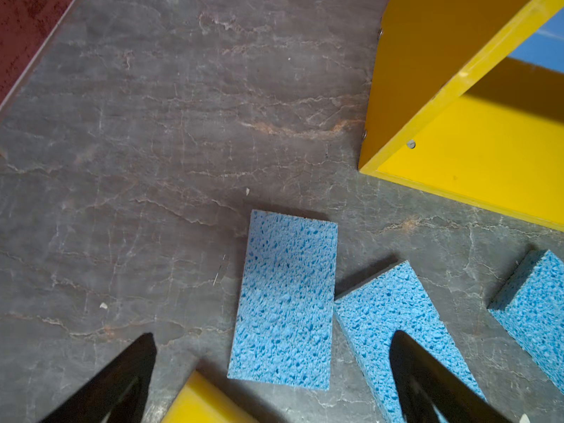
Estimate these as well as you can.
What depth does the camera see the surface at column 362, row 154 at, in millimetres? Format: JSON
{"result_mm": 237}

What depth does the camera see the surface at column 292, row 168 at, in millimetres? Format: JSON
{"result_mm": 232}

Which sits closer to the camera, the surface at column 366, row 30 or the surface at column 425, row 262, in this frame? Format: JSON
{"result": "surface at column 425, row 262"}

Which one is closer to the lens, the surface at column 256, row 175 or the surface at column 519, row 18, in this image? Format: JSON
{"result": "surface at column 519, row 18"}

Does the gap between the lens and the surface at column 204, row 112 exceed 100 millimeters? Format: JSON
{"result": true}

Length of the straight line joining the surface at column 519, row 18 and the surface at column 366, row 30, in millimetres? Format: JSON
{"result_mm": 226}

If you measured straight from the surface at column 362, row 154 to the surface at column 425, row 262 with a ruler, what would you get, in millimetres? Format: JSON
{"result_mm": 111}

